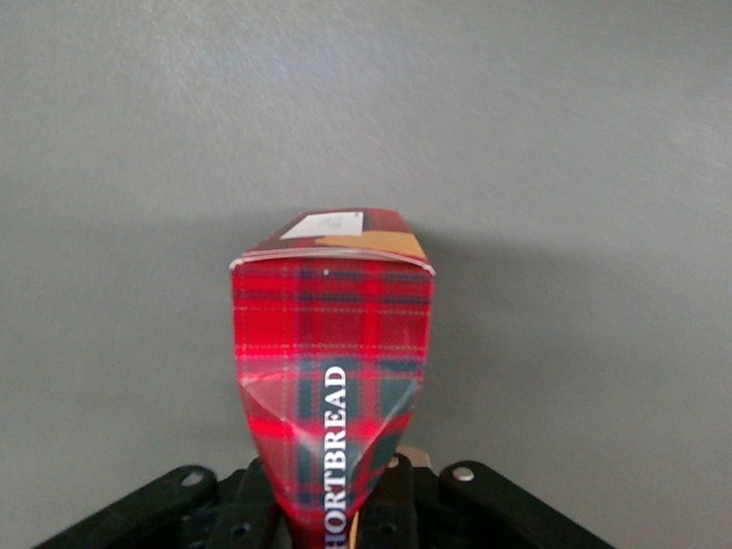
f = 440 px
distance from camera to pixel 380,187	194 mm
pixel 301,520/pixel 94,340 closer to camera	Pixel 301,520
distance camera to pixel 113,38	175 mm
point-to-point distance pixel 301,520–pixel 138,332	153 mm
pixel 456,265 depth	204 mm
